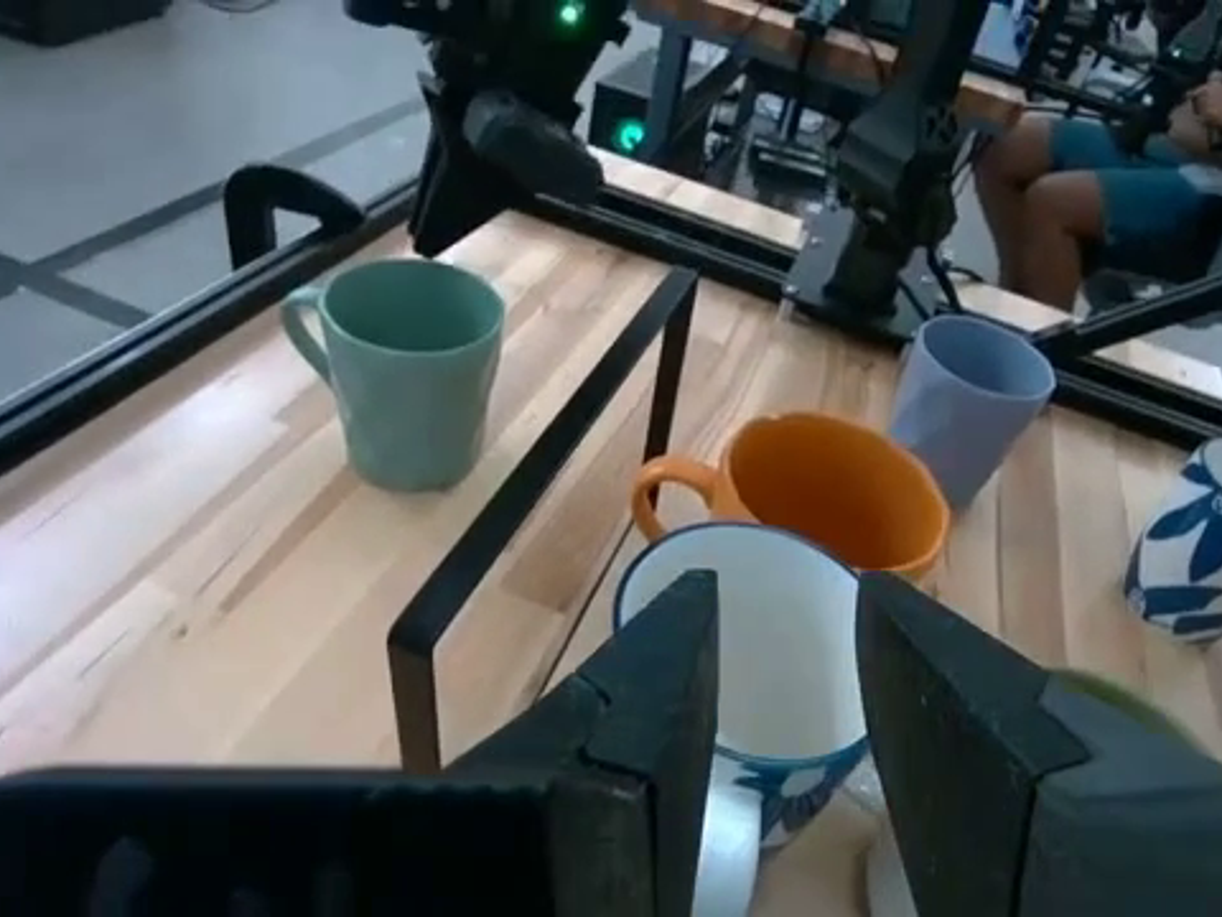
Q: Left or right: in which direction does the blue-grey mug at (403, 355) need to move to be horizontally centred, with the camera kept still?
A: Right
Q: The blue-grey mug at (403, 355) is where the orange mug at (815, 480) has to end up. Which way does it move, left or right?
A: Left
Q: Toward which side of the frame must the handle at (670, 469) be moved to get to the blue-grey mug at (403, 355)? Say left or right.
A: Left
Q: Does the blue-grey mug at (403, 355) measure narrower than 6 in? True or false?
A: True
